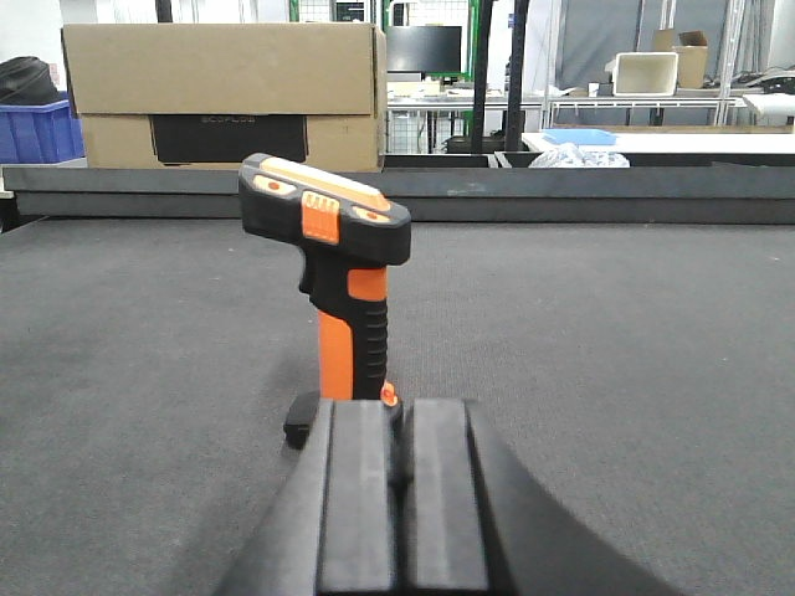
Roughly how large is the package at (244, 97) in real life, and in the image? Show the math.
Actual size ≈ 47.9 cm
Opposite edges: (72, 97), (385, 97)
Apparent size = 385 - 72 = 313 px
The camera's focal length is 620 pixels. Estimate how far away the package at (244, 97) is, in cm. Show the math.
Depth = focal length · actual size / apparent size = 620 · 47.9 / 313 = 94.9 cm
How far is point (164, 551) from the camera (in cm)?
32.5
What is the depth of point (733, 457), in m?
0.40
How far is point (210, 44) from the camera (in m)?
0.91
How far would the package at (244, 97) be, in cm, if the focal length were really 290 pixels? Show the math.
Depth = focal length · actual size / apparent size = 290 · 47.9 / 313 = 44.4 cm
